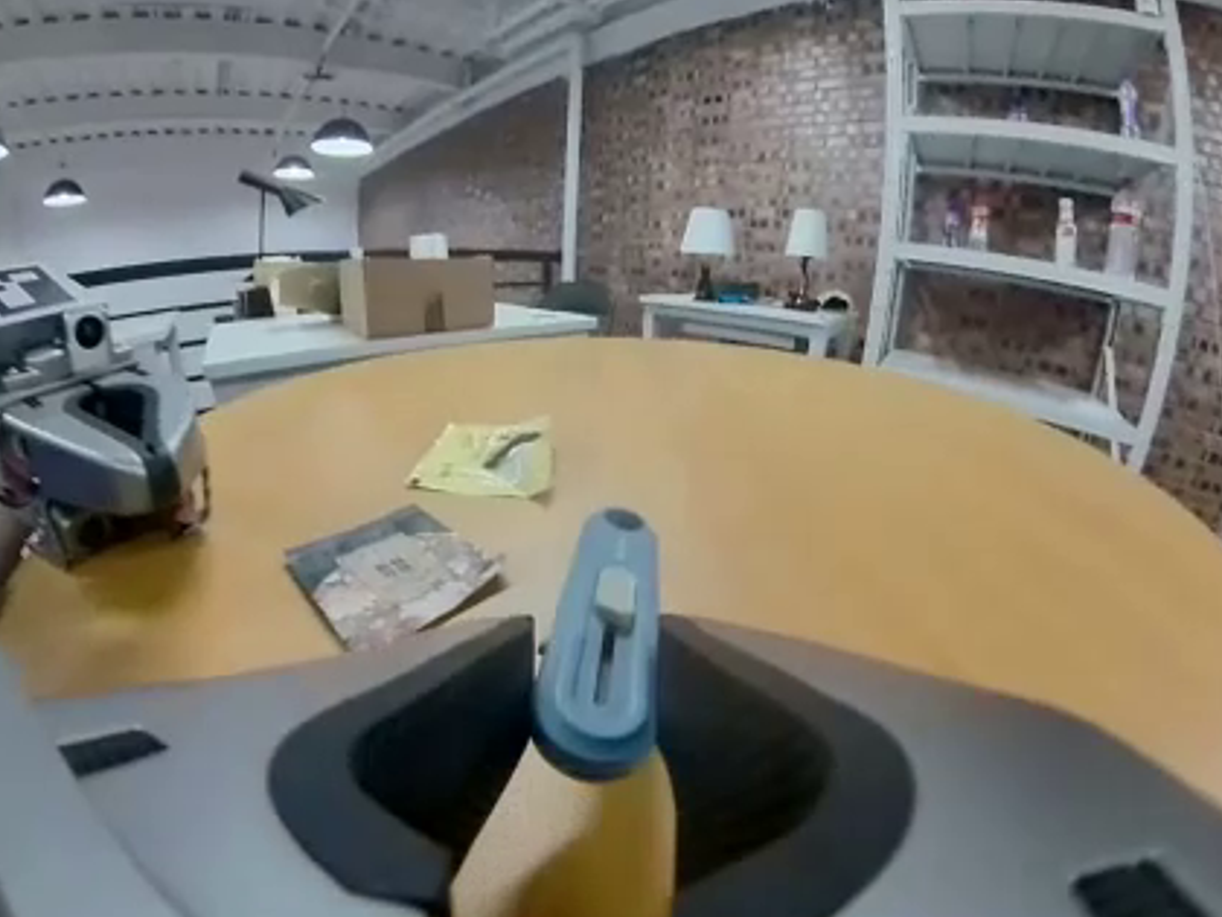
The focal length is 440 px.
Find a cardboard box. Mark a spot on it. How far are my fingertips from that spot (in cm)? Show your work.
Where the fingertips would meet: at (557, 614), depth ≈ 10.7 cm
Cardboard box: at (391, 295), depth ≈ 67.9 cm
Forward = object depth - fingertip depth = 67.9 - 10.7 = 57.2 cm
Right of the fingertips ≈ -31.0 cm
Down from the fingertips ≈ -23.7 cm
Straight-line distance = sqrt(forward^2 + right^2 + down^2) = sqrt(57.2^2 + (-31.0)^2 + (-23.7)^2) = 69.2 cm
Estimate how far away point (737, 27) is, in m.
1.899
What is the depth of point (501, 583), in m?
0.190
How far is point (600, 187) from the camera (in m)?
2.747
